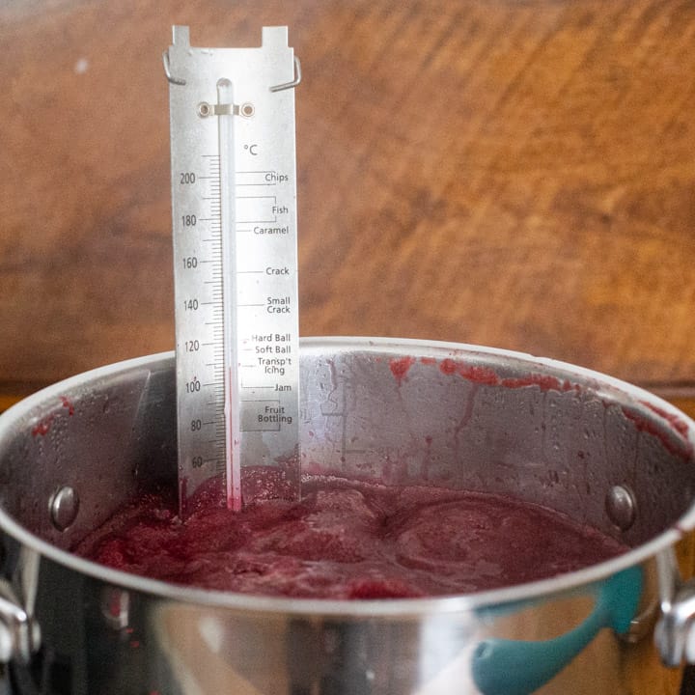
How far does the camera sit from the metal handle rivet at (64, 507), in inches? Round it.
21 inches, roughly.
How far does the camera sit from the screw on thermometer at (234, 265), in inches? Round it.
20 inches, roughly.
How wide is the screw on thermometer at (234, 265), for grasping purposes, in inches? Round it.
Roughly 2 inches.
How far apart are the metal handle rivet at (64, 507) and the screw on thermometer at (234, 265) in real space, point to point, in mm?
I get 114 millimetres.
